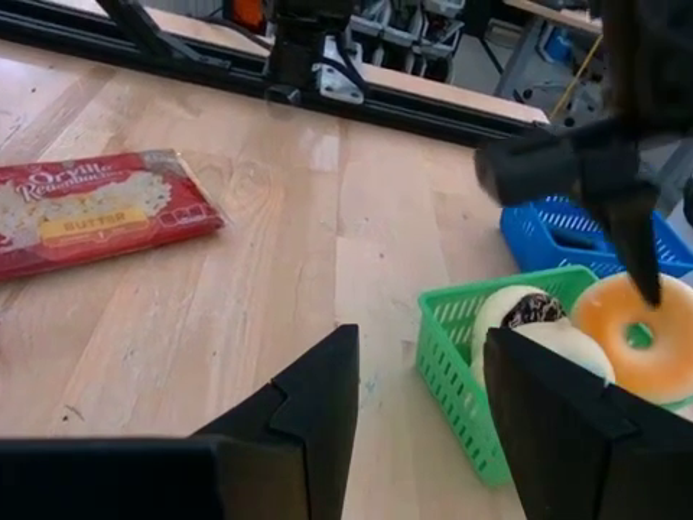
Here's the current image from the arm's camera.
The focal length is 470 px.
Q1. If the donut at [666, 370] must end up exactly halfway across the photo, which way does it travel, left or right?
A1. Left

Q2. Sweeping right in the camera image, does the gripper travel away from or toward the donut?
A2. Toward

